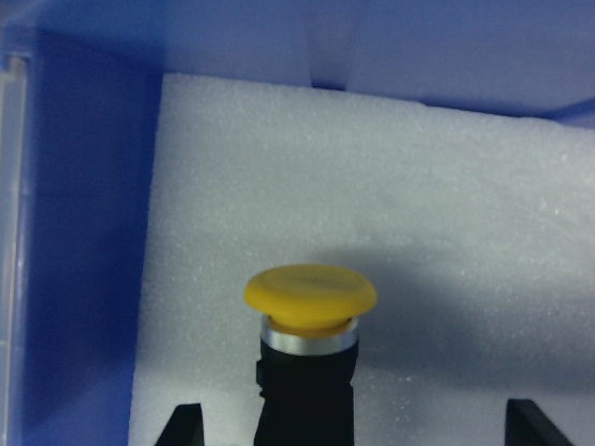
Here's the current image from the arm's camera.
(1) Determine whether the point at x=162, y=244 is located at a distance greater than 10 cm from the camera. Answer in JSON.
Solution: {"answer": true}
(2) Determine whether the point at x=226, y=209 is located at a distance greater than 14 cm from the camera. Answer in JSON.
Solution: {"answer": true}
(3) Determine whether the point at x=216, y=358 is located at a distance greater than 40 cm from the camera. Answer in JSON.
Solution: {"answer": false}
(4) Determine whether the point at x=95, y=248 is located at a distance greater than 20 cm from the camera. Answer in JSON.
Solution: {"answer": false}
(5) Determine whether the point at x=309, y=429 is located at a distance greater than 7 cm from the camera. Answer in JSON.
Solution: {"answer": true}
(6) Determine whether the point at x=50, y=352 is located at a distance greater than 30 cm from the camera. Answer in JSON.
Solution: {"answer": false}
